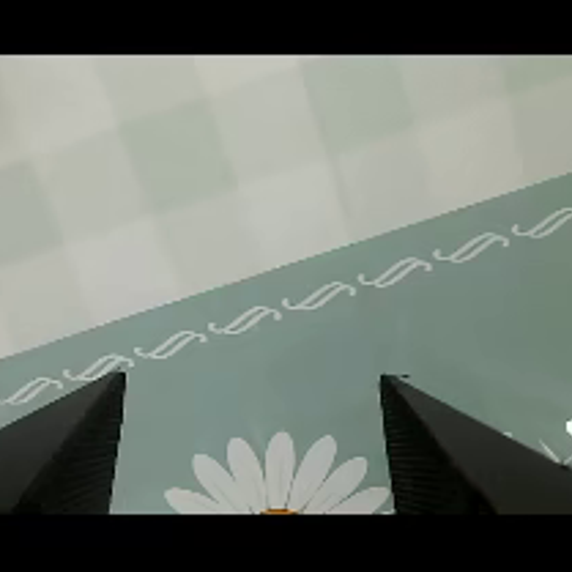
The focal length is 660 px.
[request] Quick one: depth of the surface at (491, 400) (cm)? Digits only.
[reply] 30.7
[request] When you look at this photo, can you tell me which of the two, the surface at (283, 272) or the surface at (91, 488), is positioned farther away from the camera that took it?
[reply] surface at (283, 272)
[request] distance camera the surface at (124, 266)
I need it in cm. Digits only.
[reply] 28.1
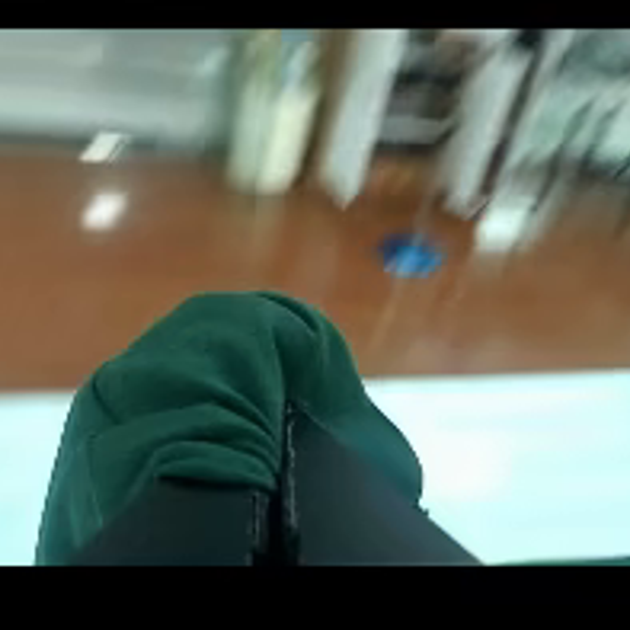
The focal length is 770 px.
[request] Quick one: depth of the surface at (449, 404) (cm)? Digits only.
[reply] 103.5
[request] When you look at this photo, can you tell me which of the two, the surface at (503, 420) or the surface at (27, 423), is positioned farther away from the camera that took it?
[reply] surface at (503, 420)
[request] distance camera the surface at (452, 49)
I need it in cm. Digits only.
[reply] 260.9
